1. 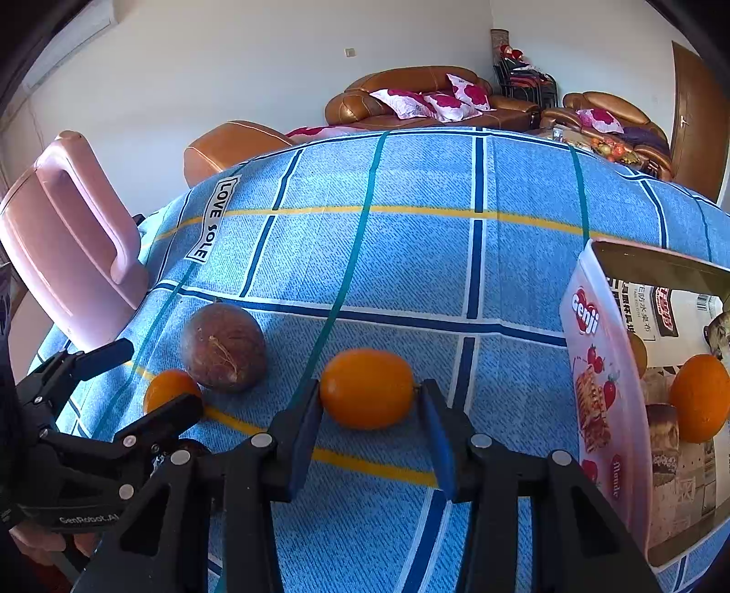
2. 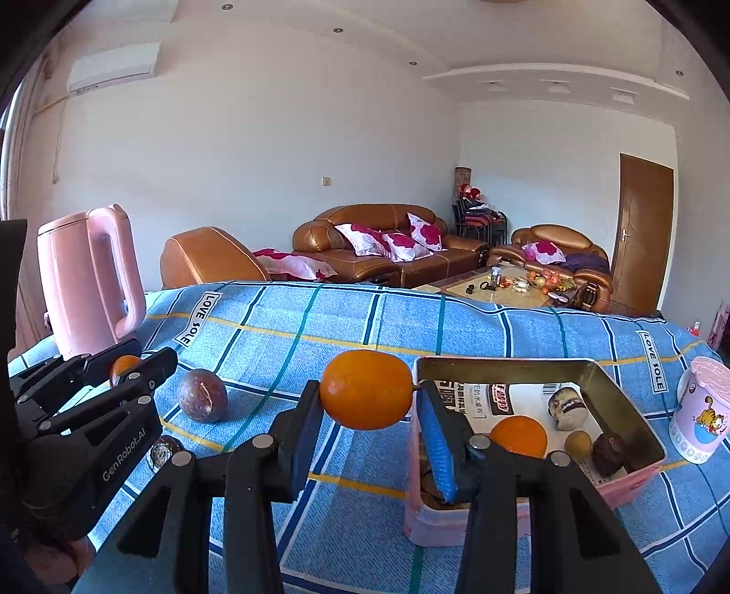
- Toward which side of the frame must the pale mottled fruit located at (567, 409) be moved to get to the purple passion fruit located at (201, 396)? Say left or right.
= left
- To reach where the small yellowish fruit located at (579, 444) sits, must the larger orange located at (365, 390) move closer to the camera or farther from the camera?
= farther
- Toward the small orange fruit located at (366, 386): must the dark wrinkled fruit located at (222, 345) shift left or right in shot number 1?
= right
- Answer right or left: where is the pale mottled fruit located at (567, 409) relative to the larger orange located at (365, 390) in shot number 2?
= right
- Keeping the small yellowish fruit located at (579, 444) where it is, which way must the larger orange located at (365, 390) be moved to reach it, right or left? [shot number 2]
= right
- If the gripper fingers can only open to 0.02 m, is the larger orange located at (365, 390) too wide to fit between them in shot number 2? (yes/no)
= Yes
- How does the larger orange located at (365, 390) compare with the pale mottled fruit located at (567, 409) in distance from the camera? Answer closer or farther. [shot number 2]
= closer
